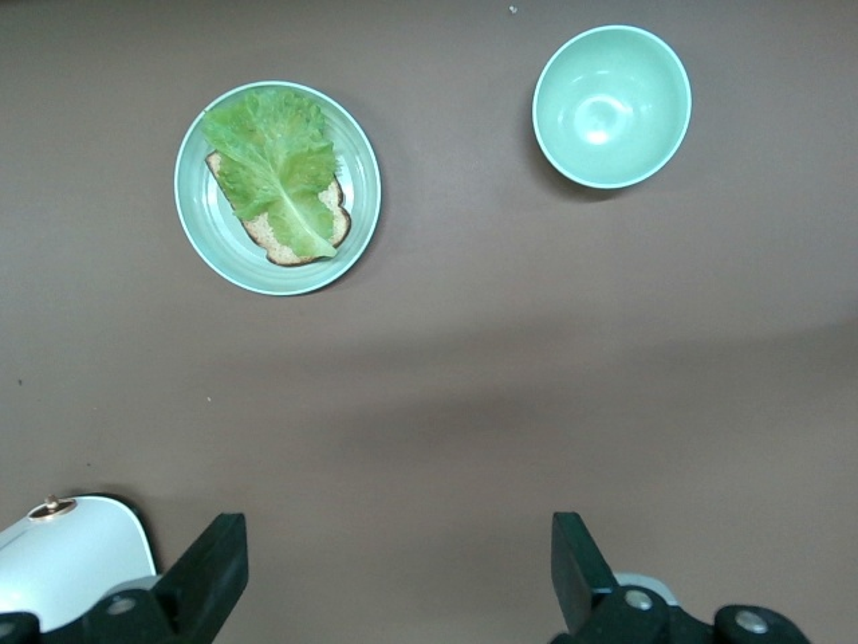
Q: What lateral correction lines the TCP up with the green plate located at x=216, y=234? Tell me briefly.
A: Roughly 20.5 cm to the left.
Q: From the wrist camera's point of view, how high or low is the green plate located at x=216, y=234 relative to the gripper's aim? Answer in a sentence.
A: Shift 12.4 cm up to line up.
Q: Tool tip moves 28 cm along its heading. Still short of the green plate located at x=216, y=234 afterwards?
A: yes
